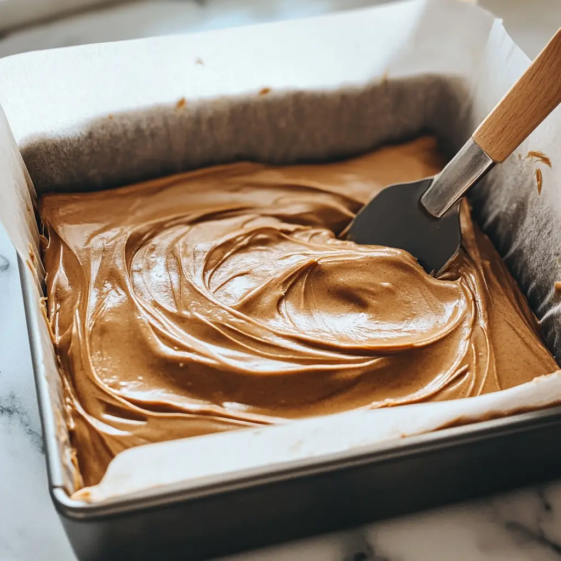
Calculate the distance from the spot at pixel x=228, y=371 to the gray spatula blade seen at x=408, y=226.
5 in.
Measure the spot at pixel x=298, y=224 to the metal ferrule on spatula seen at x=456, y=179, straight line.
3 in.
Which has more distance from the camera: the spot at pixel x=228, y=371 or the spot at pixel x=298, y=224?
The spot at pixel x=298, y=224.
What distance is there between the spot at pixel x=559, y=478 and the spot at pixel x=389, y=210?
5 in.
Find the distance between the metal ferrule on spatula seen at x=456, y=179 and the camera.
17 in.
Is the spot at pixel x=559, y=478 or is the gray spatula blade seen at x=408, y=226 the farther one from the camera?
The gray spatula blade seen at x=408, y=226.
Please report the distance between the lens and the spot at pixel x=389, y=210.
18 in.
